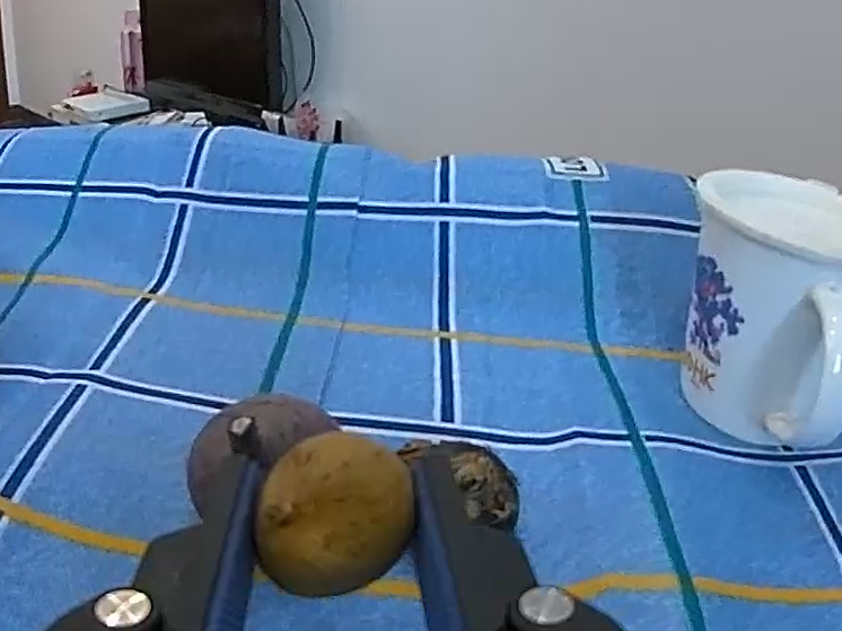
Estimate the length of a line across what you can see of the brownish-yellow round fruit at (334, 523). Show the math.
Real size ≈ 2.6 cm
Edge pixels: (327, 433), (341, 593)
Size in the image = √((341 − 327)² + (593 − 433)²) = 161 px
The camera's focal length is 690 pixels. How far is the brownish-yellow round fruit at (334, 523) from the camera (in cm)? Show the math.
Distance = focal length × real size / size in the image = 690 × 2.6 / 161 = 11.1 cm
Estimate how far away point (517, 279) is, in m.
0.35
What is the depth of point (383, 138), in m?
1.74
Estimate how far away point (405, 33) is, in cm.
156.9
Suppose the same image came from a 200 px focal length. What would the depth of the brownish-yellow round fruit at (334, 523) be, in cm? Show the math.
Distance = focal length × real size / size in the image = 200 × 2.6 / 161 = 3.2 cm
